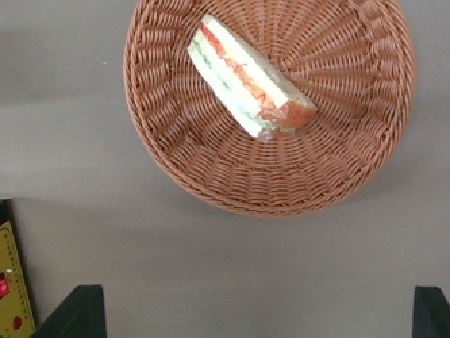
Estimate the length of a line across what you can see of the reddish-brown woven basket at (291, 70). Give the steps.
Real span ≈ 29.0 cm
Edges: (125, 70), (414, 70)
Apparent span = 414 − 125 = 289 px
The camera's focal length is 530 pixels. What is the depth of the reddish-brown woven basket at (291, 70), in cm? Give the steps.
Distance = focal length × real span ÷ apparent span = 530 × 29.0 ÷ 289 = 53.2 cm
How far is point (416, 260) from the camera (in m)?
0.627
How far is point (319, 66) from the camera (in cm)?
56.5
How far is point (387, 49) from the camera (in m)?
0.532
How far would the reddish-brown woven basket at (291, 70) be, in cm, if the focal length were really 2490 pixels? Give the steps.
Distance = focal length × real span ÷ apparent span = 2490 × 29.0 ÷ 289 = 249.9 cm
